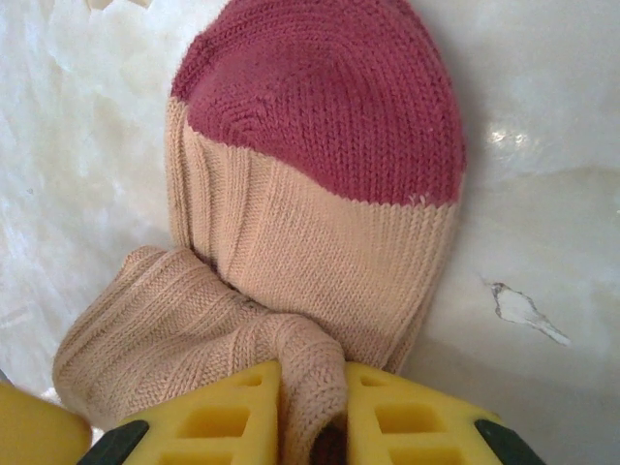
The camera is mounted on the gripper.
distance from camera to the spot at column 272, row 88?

7.3 centimetres

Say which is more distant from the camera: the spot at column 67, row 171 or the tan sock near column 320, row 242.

the spot at column 67, row 171

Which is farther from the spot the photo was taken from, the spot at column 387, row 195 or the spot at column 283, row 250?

the spot at column 283, row 250

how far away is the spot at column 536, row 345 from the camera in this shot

7.7 centimetres

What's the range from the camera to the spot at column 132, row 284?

11.2 centimetres

